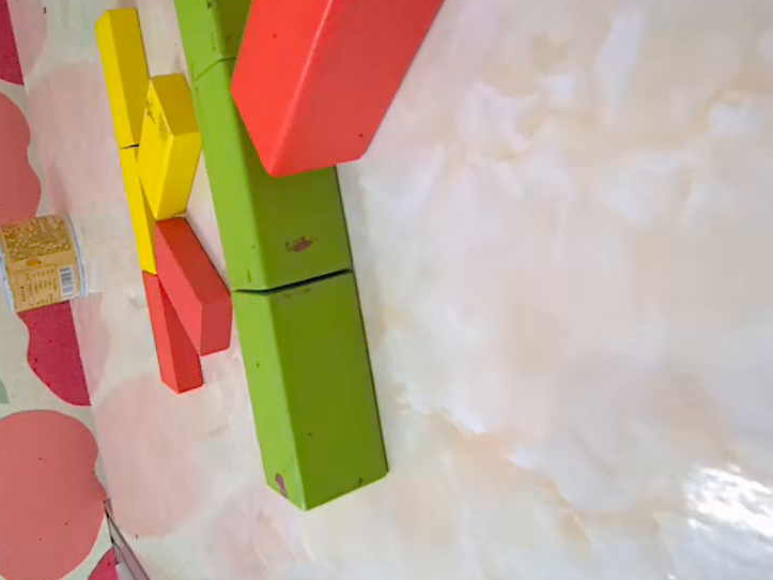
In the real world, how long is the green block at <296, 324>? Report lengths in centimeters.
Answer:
approx. 6.0 centimeters
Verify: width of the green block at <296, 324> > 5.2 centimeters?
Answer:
no
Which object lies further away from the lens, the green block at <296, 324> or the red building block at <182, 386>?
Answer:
the red building block
